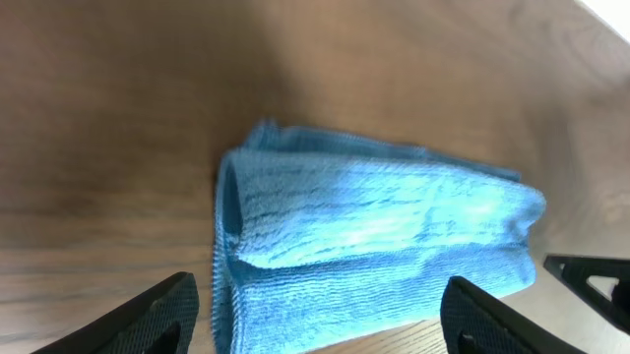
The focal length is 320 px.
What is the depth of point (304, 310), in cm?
17.2
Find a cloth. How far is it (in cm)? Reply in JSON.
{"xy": [359, 217], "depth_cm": 17.9}
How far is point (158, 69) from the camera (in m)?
0.150
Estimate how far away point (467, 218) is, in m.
0.255
